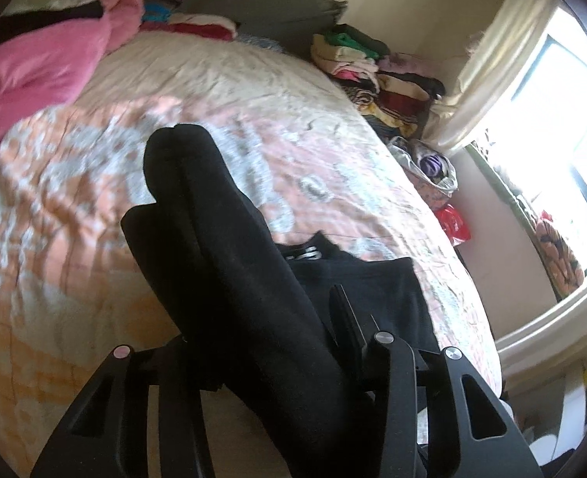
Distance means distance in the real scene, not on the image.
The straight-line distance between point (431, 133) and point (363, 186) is 57.6 inches.
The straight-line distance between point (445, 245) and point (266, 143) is 19.2 inches.
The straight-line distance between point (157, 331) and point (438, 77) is 89.8 inches.
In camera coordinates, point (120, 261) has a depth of 7.4 inches.
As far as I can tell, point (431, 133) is 56.9 inches from the camera.
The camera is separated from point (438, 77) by 54.4 inches.
